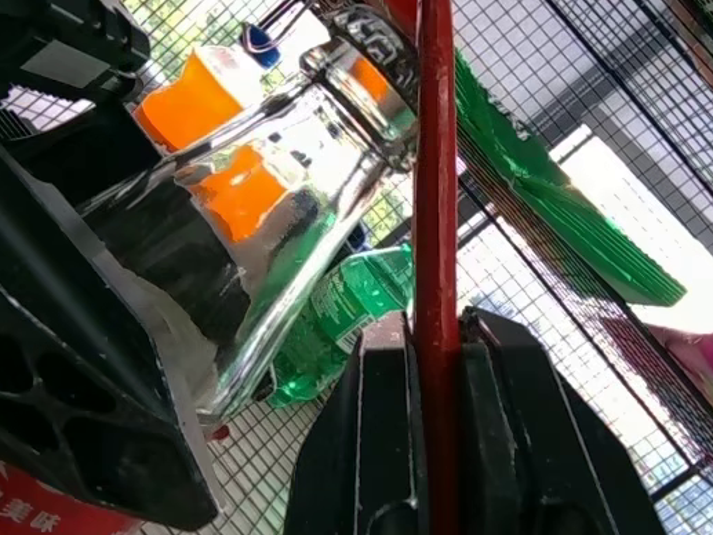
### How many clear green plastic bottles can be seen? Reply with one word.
One

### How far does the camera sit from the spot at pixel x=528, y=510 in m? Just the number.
0.059

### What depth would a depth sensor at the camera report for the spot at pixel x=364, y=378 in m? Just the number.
0.073

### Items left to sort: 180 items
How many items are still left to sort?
There are 180 items left to sort.

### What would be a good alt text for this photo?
A robot gripper's view of a wire mesh container holding a shiny silver object, a green bottle and other items.

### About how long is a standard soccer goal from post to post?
About 7.3 metres (24 feet)

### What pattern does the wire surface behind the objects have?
It has a grid pattern of thin crossing wires.

